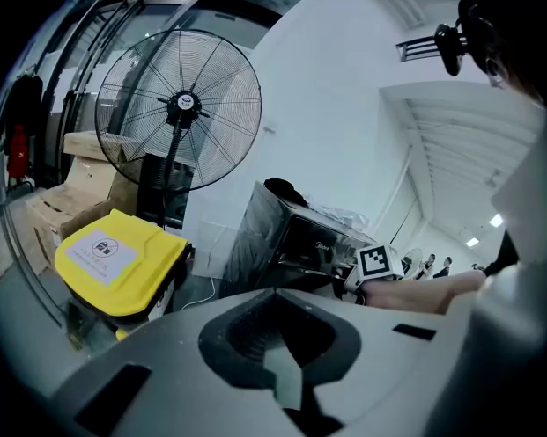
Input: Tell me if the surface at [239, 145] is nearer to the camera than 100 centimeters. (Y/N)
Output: Y
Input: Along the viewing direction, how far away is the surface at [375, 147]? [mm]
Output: 1226 millimeters
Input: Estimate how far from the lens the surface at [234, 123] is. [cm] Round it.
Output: 62 centimeters
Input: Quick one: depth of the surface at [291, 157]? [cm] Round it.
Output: 101 centimeters
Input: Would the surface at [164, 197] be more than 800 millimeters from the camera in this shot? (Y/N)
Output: N
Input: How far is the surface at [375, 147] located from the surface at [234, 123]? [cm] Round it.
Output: 155 centimeters
